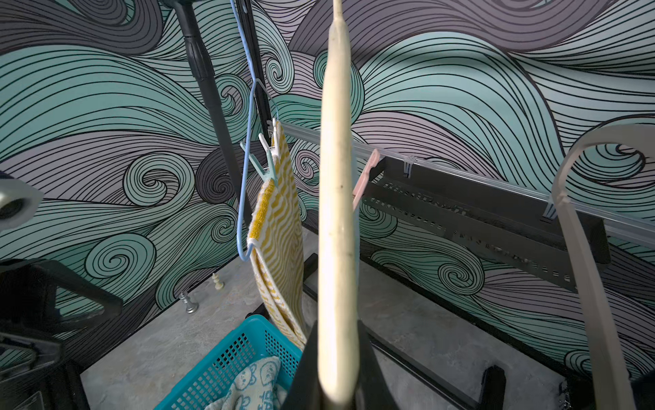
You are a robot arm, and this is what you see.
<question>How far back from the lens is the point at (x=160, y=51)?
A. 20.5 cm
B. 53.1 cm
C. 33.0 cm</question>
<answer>B</answer>
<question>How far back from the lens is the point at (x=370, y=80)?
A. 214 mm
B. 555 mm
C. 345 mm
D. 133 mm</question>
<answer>B</answer>
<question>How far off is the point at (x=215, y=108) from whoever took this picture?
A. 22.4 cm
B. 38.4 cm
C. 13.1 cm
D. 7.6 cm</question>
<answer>B</answer>
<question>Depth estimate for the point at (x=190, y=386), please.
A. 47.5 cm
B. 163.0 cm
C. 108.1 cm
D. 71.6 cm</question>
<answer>A</answer>
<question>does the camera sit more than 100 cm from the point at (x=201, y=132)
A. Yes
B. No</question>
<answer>B</answer>
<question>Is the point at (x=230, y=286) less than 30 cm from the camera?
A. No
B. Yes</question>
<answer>A</answer>
